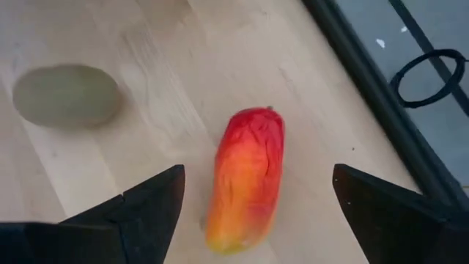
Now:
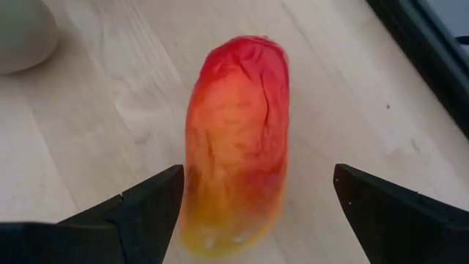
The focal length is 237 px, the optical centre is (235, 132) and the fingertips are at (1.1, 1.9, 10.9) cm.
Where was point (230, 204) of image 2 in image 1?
[240, 223]
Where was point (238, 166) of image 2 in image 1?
[247, 201]
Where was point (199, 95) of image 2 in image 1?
[225, 152]
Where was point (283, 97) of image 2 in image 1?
[279, 156]
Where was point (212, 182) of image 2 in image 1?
[231, 209]
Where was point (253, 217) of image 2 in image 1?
[254, 231]
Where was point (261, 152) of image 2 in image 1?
[262, 193]
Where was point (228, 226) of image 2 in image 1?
[238, 235]
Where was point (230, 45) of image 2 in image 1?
[246, 116]
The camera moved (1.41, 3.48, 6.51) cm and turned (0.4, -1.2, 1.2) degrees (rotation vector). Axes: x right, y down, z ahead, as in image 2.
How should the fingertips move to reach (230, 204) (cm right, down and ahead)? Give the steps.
Same point in image 1: (240, 223)
Lens distortion: small
Without the rotation = (240, 223) rotated by (-0.4, 1.2, -1.2) degrees = (247, 225)
Shift in y = 225 − 204 = 21 px
Pixels from centre = 225 − 132 = 93 px
Depth = (focal length × move down − pixels from centre × move ahead) ÷ shift = (237 × 3.48 − 93 × 6.51) ÷ 21 = (824.76 − 605.43) ÷ 21 = 219.33 ÷ 21 = 10.4 cm
Right of the camera = (x − centre x) × depth ÷ focal length = (230 − 235) × 10.4 ÷ 237 = -0.2 cm
Down from the camera = (y − centre y) × depth ÷ focal length = (204 − 132) × 10.4 ÷ 237 = 3.2 cm
Offset = (right, down, depth) − fingertips = (-0.2, 3.2, 10.4) − (1.1, 1.9, 10.9) = (-1.3, 1.3, -0.5) cm
Between the fingers? maybe
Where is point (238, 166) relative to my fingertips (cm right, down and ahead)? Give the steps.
Same point in image 1: (247, 201)
Lens distortion: small
Without the rotation = (247, 201) rotated by (-0.4, 1.2, -1.2) degrees = (253, 203)
Shift in y = 203 − 166 = 37 px
Pixels from centre = 203 − 132 = 71 px
Depth = (focal length × move down − pixels from centre × move ahead) ÷ shift = (237 × 3.48 − 71 × 6.51) ÷ 37 = (824.76 − 462.21) ÷ 37 = 362.55 ÷ 37 = 9.8 cm
Right of the camera = (x − centre x) × depth ÷ focal length = (238 − 235) × 9.8 ÷ 237 = 0.1 cm
Down from the camera = (y − centre y) × depth ÷ focal length = (166 − 132) × 9.8 ÷ 237 = 1.4 cm
Offset = (right, down, depth) − fingertips = (0.1, 1.4, 9.8) − (1.1, 1.9, 10.9) = (-1.0, -0.5, -1.1) cm
Between the fingers? yes
